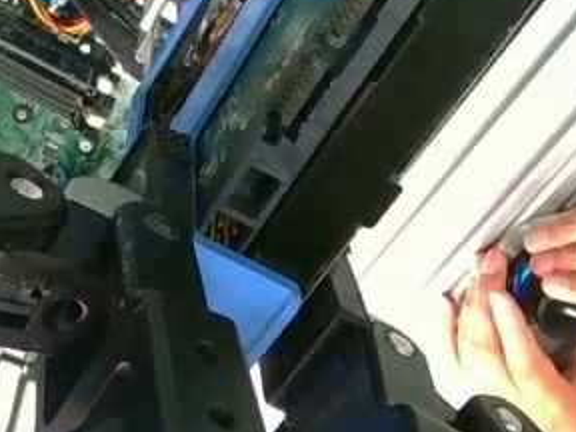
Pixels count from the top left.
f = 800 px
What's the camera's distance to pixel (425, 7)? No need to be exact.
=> Roughly 12 cm
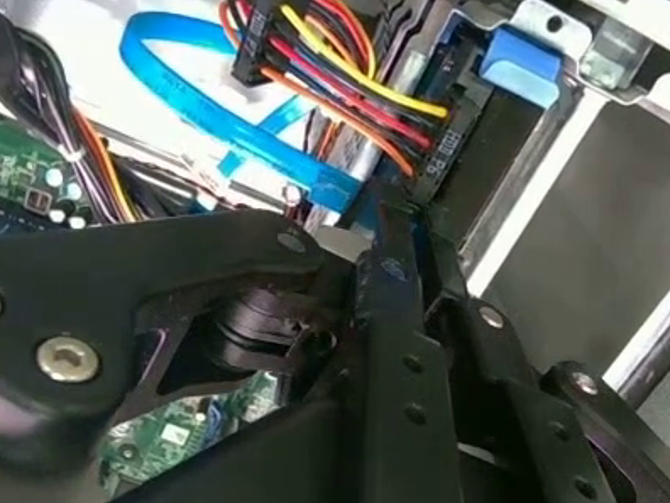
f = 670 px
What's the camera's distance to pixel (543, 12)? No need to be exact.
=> Roughly 14 cm
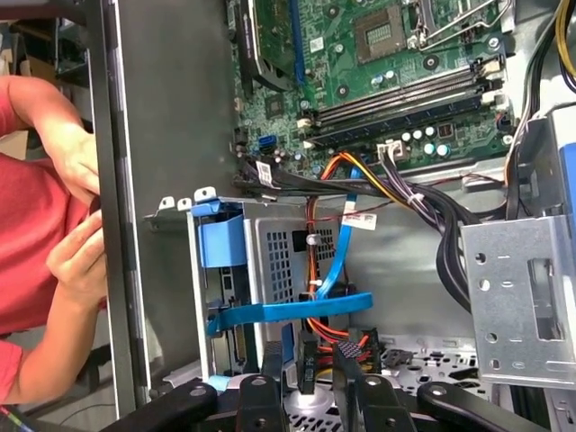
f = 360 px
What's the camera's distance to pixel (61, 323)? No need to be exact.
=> Roughly 53 cm
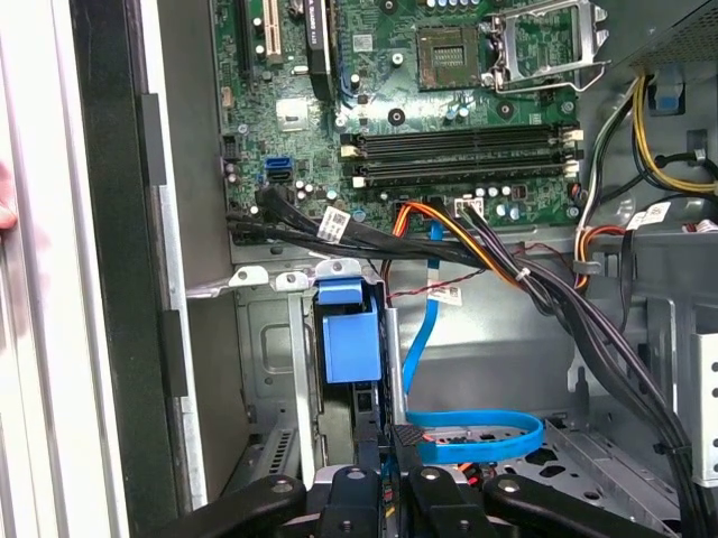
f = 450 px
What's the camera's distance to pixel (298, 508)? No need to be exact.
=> Roughly 10 cm
